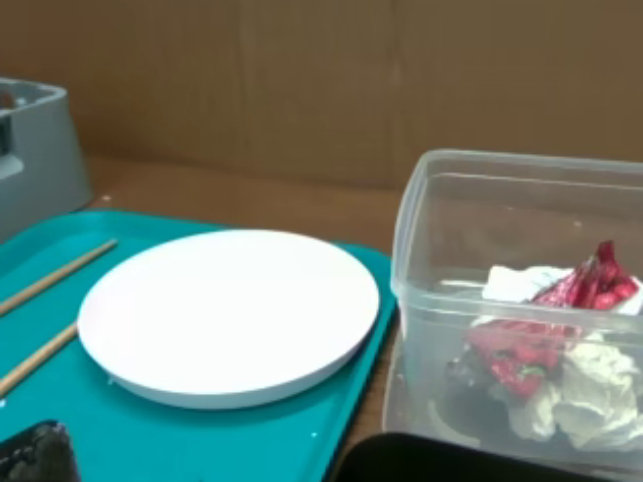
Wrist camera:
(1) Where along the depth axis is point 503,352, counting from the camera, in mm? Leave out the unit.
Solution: 293
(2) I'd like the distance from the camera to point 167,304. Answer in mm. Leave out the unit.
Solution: 452
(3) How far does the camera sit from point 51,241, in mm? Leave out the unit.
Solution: 546
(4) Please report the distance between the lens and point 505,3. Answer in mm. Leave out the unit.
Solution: 530
